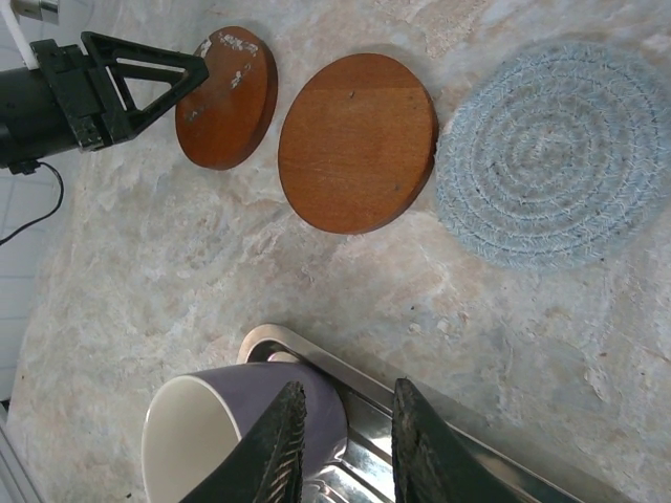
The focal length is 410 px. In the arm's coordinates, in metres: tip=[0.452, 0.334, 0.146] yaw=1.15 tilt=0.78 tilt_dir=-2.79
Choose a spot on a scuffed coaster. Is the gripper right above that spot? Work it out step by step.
Scuffed coaster: pixel (230, 100)
Spot straight below the gripper: (498, 337)
Gap right in the image ~ -0.187 m
Gap up in the image ~ 0.165 m
Image right, in the arm's axes = (cos(yaw), sin(yaw)) = (cos(1.15), sin(1.15)) = (0.408, 0.913)
Image up, in the arm's axes = (-sin(yaw), cos(yaw)) = (-0.913, 0.408)
Move = gap right * image right + gap up * image up = -0.187 * (0.408, 0.913) + 0.165 * (-0.913, 0.408) = (-0.227, -0.103) m
New position = tip + move = (0.452, 0.334) + (-0.227, -0.103) = (0.225, 0.231) m
Length of the move = sqrt((-0.227)**2 + (-0.103)**2) = 0.249 m
Lined up (within 0.02 m)? 0.249 >= 0.02, so no
